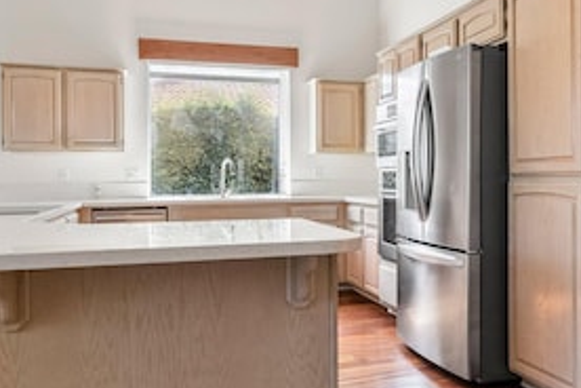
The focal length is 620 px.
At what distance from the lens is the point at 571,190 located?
2.54 m

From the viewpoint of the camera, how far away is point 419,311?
3.55m

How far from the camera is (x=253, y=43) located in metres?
5.85

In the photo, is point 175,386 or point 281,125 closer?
point 175,386

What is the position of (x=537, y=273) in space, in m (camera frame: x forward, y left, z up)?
(2.79, -1.16, -0.37)

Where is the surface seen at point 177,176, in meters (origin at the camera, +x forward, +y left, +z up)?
(5.85, 1.01, 0.17)

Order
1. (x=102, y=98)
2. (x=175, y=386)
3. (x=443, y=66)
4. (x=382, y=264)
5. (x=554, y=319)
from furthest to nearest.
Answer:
(x=102, y=98), (x=382, y=264), (x=443, y=66), (x=554, y=319), (x=175, y=386)

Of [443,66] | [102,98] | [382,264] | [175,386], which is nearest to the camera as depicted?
[175,386]

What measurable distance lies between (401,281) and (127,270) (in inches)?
86.5

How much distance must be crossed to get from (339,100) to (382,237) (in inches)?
76.9

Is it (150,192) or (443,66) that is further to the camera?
(150,192)

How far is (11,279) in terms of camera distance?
1832mm

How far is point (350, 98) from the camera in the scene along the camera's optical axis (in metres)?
5.83

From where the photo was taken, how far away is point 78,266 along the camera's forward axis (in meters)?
1.75

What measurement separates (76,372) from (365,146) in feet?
14.0

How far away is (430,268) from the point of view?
339 cm

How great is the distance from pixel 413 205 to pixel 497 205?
1.98 ft

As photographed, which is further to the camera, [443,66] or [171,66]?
[171,66]

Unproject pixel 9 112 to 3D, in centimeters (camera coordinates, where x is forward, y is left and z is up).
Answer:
(521, 222, 66)

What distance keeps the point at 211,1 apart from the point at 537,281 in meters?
4.13

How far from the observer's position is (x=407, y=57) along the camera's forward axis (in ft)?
13.4

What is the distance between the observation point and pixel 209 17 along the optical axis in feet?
18.9

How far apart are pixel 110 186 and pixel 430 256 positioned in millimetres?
3278
